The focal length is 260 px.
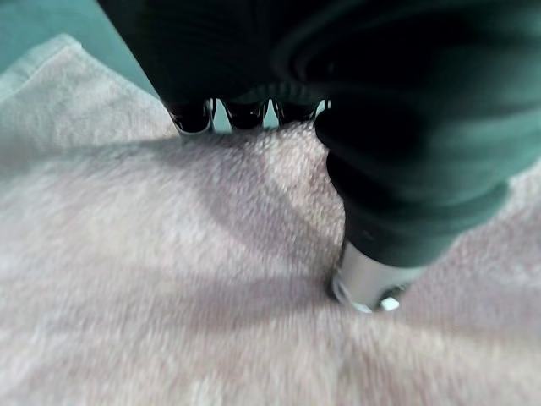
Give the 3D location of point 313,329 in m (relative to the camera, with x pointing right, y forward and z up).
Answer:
(0.014, 0.099, -0.041)

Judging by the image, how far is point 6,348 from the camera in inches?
4.35

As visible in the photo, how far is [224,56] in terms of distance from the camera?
7.4 cm

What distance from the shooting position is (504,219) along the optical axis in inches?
4.68

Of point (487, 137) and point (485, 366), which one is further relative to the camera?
point (485, 366)

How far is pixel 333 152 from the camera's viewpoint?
0.07 meters

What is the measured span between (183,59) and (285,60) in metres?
0.03

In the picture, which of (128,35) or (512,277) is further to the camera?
(512,277)

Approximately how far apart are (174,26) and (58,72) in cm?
15.2

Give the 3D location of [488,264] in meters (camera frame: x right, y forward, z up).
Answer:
(0.096, 0.121, -0.020)

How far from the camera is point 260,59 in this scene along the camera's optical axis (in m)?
0.07

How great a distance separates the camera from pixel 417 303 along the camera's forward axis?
4.45 inches

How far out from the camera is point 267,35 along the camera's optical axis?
0.06 metres

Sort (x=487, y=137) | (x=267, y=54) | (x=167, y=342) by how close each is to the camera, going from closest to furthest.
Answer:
1. (x=487, y=137)
2. (x=267, y=54)
3. (x=167, y=342)

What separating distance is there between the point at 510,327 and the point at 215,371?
0.12m

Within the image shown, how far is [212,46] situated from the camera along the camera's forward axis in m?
0.07

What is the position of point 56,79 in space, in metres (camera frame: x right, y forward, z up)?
(-0.135, 0.163, 0.085)

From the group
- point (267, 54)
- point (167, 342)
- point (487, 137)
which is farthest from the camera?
point (167, 342)

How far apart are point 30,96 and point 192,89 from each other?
140 mm

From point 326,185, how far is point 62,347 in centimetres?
13.0

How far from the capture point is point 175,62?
79 mm

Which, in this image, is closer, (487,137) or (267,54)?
(487,137)
